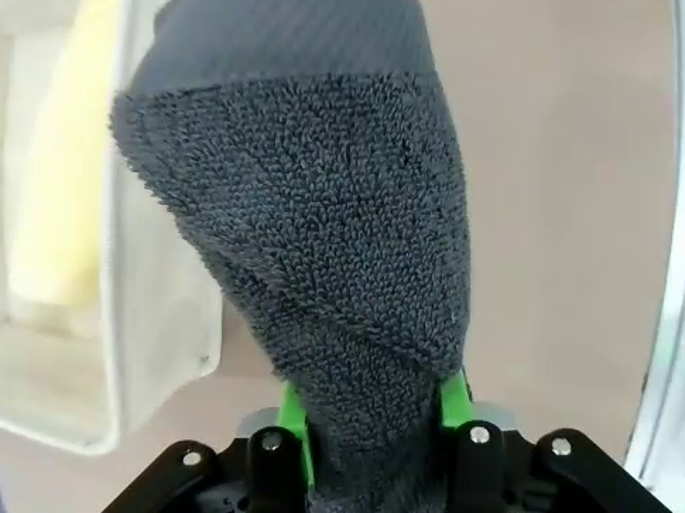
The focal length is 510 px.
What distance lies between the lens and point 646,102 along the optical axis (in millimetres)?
300

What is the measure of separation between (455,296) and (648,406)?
0.496 meters

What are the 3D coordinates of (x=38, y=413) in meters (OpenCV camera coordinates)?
(-0.187, 0.097, 0.267)

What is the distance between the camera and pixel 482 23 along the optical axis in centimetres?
30.9

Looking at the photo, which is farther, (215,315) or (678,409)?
(678,409)

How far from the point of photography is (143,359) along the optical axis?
0.853 feet

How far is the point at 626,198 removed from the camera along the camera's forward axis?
12.28 inches

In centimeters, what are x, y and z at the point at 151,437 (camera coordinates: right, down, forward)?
(-15.9, 15.0, 39.0)

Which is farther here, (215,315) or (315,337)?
(215,315)

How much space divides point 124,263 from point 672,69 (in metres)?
0.370

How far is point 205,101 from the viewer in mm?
85

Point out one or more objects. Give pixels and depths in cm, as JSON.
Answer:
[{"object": "pale yellow towel", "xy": [61, 171], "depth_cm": 28.2}]

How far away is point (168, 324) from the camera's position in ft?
0.933

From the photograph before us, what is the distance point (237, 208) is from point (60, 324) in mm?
369

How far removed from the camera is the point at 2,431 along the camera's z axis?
421 millimetres

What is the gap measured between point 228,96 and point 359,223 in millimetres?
33

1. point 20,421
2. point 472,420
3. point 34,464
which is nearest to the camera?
point 472,420

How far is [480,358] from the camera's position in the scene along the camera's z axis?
34.1cm
